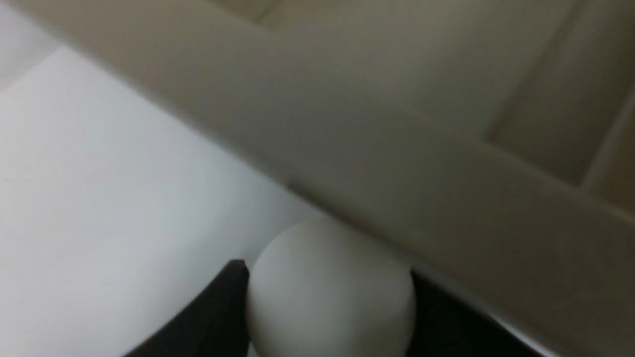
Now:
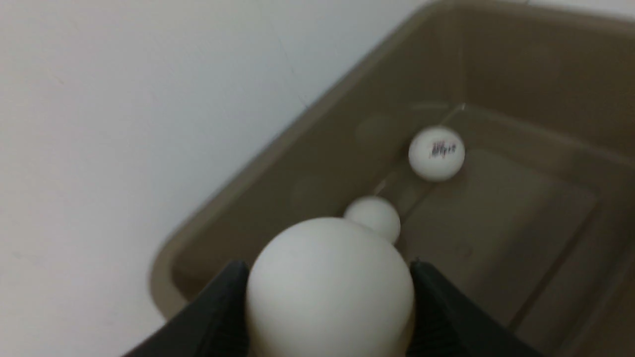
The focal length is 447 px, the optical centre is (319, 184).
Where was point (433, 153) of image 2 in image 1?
out of view
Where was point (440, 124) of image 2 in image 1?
out of view
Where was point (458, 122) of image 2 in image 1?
out of view
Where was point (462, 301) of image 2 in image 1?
on the gripper
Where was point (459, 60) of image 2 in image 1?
out of view
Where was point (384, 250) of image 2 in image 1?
moved
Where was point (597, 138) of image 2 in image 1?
out of view
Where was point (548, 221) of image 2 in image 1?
out of view
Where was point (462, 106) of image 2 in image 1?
out of view
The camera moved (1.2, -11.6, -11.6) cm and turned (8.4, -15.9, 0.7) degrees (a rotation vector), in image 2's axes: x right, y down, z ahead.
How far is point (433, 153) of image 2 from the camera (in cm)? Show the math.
Same point in image 1: out of view, so can't triangulate
Estimated depth ≈ 31.2 cm
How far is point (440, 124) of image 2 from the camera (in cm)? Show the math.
Same point in image 1: out of view, so can't triangulate
Estimated depth ≈ 37.1 cm
